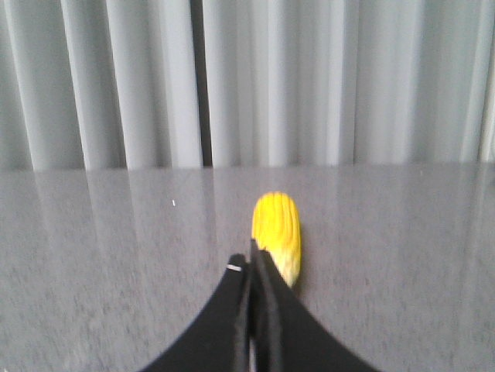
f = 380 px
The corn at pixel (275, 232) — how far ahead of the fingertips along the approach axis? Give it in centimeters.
About 22 cm

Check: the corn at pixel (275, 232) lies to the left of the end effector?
No

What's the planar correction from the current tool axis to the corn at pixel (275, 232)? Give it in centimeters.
Right: 2 cm / down: 10 cm

